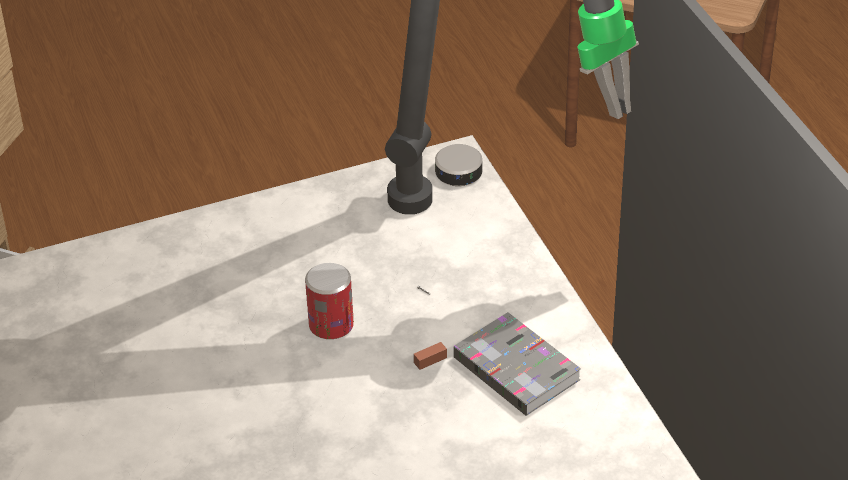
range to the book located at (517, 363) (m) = 3.0
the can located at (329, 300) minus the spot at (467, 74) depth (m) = -1.8
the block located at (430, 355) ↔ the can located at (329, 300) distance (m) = 0.2
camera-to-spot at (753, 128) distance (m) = 3.2
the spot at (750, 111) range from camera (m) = 3.1
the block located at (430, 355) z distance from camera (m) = 3.1
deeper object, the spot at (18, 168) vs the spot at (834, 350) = spot at (18, 168)
